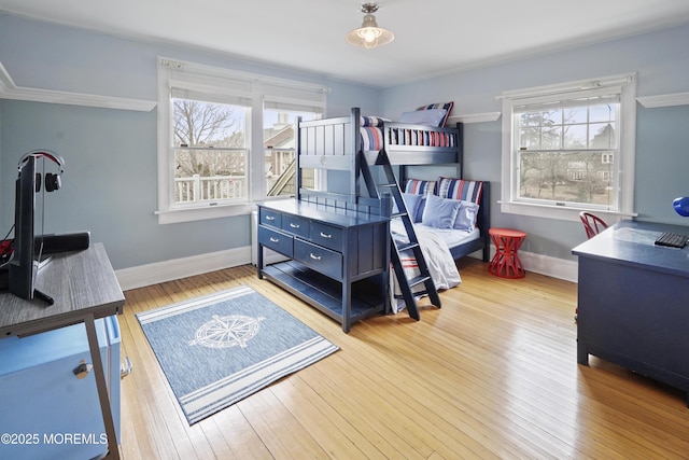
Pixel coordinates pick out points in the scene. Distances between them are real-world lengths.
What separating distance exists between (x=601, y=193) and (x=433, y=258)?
6.18 feet

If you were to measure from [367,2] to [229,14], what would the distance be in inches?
44.0

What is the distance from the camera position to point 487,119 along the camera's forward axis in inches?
176

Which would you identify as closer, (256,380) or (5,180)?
(256,380)

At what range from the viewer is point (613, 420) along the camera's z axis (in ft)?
6.15

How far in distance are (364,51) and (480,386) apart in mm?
3357

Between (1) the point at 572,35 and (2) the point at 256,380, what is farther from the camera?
(1) the point at 572,35

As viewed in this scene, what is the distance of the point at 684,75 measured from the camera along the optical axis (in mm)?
3154

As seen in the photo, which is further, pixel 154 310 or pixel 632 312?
pixel 154 310

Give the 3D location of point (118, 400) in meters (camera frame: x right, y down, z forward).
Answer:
(-1.02, 0.77, 1.67)

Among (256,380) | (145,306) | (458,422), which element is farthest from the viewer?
(145,306)

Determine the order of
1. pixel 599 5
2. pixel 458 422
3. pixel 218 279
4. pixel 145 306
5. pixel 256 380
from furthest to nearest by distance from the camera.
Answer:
1. pixel 218 279
2. pixel 145 306
3. pixel 599 5
4. pixel 256 380
5. pixel 458 422

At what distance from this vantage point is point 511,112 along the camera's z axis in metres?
4.27

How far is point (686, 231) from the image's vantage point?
297 cm

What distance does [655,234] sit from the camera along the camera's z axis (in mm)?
2795

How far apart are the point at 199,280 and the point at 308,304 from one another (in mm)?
1383

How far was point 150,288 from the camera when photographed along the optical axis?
3768 mm

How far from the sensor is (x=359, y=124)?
3.10m

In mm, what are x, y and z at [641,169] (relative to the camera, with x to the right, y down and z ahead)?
(2762, -561, 3449)

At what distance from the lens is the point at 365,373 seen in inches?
91.7

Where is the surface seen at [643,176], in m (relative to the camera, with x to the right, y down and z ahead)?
(2.78, -0.50, 3.44)

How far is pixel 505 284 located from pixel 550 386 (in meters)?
1.81

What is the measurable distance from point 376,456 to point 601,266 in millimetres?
1736
